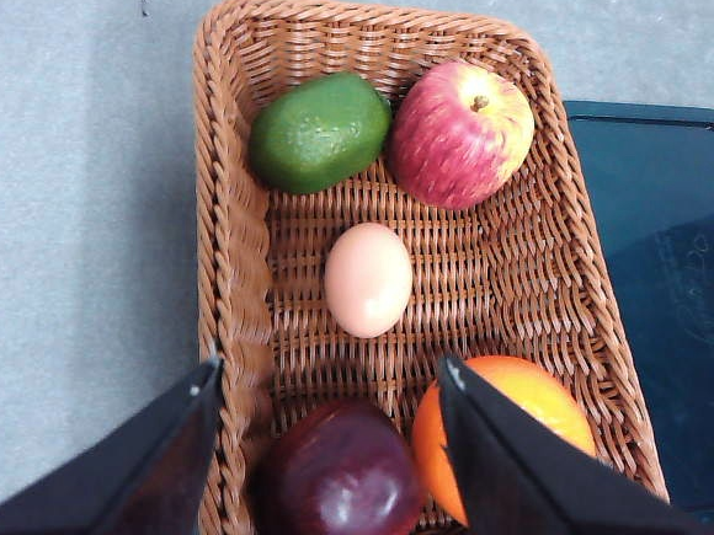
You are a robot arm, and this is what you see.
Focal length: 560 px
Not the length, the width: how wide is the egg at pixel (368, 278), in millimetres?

44 millimetres.

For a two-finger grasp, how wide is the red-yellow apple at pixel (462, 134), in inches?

2.7 inches.

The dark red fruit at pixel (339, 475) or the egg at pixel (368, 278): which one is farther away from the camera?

The egg.

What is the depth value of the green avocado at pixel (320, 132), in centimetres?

27.0 centimetres.

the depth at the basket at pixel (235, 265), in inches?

9.7 inches.

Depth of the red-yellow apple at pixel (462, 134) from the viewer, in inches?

10.6 inches.

